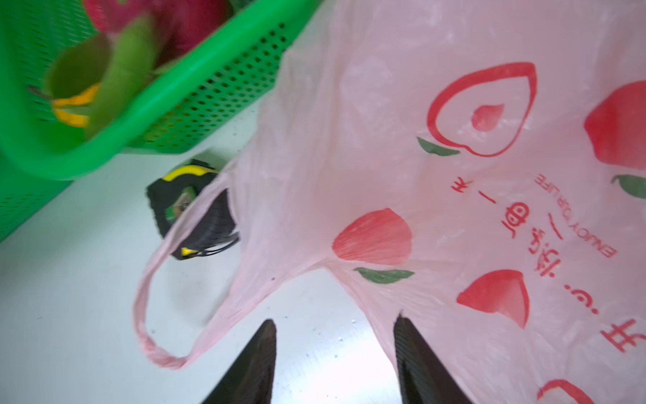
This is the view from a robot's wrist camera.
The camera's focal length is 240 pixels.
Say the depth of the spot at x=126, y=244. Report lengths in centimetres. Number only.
26.4
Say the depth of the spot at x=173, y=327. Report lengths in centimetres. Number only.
24.3
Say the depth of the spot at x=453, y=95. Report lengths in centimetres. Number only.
15.1
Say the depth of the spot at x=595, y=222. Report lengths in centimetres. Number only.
14.0
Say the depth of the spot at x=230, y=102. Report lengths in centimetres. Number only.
19.5
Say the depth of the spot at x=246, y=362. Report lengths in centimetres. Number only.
7.1
